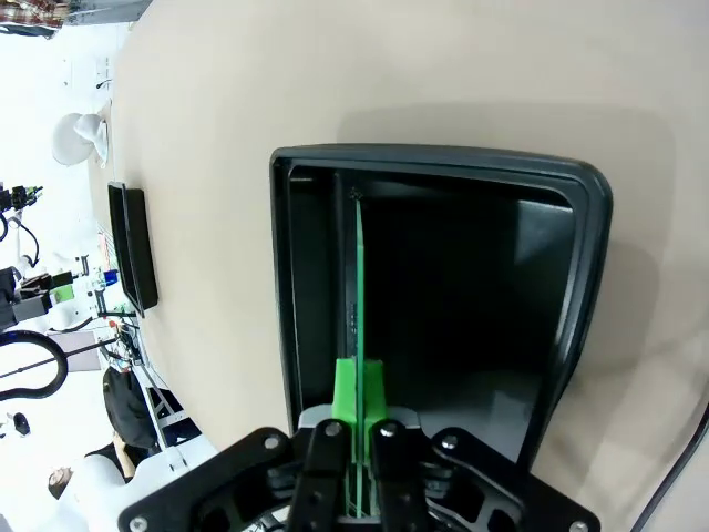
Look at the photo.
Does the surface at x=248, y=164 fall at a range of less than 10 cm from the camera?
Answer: No.
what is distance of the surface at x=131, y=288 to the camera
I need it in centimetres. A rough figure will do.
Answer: Around 58 cm.
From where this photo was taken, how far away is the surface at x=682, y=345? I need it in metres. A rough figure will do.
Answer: Around 0.09 m.
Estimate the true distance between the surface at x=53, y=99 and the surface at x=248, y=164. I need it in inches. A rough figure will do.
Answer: Around 126 in.
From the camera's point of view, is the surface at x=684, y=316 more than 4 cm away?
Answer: Yes.
